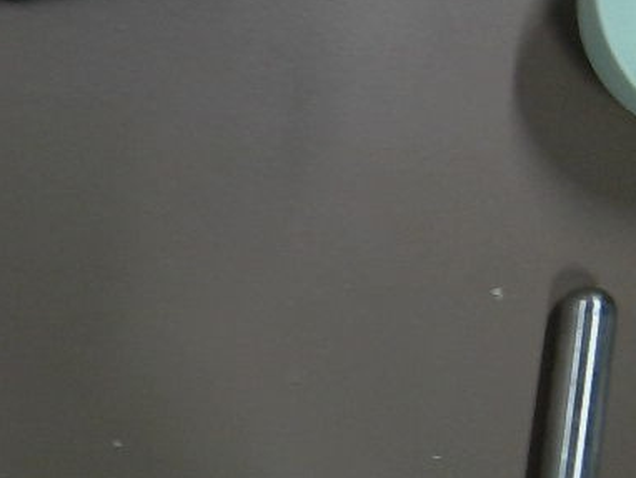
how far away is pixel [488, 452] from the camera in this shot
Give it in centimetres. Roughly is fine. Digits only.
35
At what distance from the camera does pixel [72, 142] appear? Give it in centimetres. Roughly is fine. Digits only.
33
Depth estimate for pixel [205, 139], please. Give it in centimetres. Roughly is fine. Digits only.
34
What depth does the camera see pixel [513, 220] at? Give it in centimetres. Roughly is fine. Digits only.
36
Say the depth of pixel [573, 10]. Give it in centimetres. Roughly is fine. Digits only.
36
